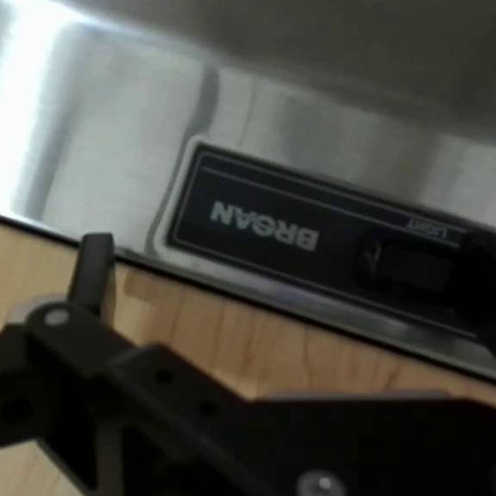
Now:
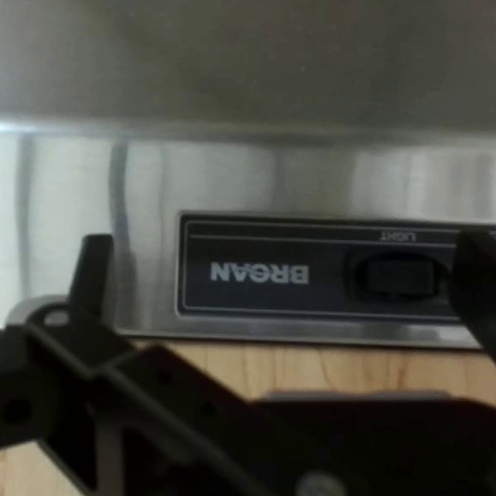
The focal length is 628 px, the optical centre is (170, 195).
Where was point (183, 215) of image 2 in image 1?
[199, 144]
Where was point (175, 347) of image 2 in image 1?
[153, 278]
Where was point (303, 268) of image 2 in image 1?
[312, 234]
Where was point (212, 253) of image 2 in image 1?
[219, 192]
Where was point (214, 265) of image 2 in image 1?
[218, 204]
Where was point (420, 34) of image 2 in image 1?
out of view
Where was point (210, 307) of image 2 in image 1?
[201, 246]
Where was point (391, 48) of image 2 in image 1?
[473, 1]
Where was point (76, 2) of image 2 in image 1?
out of view
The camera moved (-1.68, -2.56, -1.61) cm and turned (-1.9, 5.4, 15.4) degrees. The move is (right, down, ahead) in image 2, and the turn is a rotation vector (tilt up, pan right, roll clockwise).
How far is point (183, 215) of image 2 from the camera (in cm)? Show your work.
Match in image 1: (199, 144)
Lens distortion: small
With the camera's turn undone = (199, 144) rotated by (1.9, -5.4, -15.4) degrees = (123, 125)
Disparity in y = 125 - 215 = -90 px
Pixels from centre = 125 - 195 = -70 px
Depth = (focal length · move down - pixels from centre · move ahead) / disparity = (628 · (-2.56) - (-70) · (-1.61)) / (-90) = (-1607.68 - 112.7) / (-90) = -1720.38 / (-90) = 19.1 cm
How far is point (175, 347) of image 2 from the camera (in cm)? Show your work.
Match in image 1: (153, 278)
Lens distortion: small
With the camera's turn undone = (153, 278) rotated by (1.9, -5.4, -15.4) degrees = (114, 267)
Disparity in y = 267 - 347 = -80 px
Pixels from centre = 267 - 195 = 72 px
Depth = (focal length · move down - pixels from centre · move ahead) / disparity = (628 · (-2.56) - 72 · (-1.61)) / (-80) = (-1607.68 - (-115.92)) / (-80) = -1491.76 / (-80) = 18.6 cm
